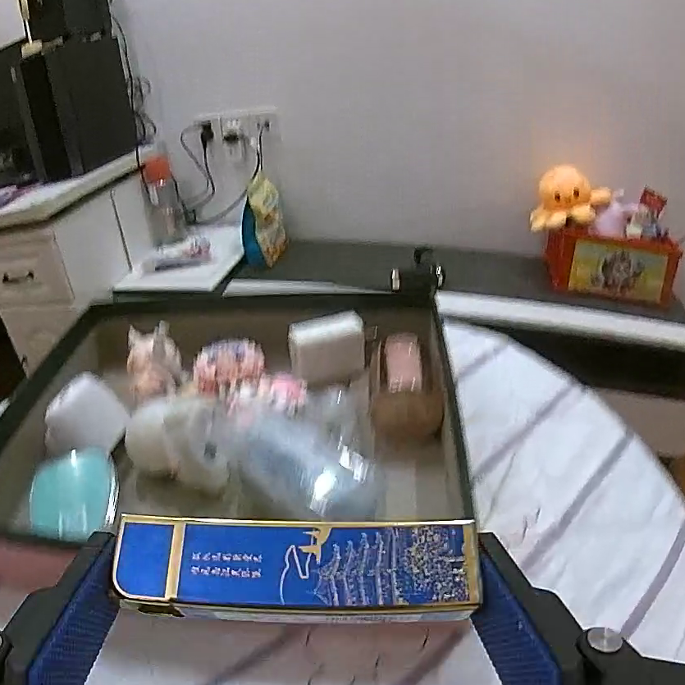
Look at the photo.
Input: If the image were rotated 180 degrees, which side of the pink-brown jar would the white plush toy be on, left or right?
Output: right
Input: Wedging a spacer between the pink-brown jar and the white plush toy, should it be placed just right or left of the white plush toy in the image?
Output: right
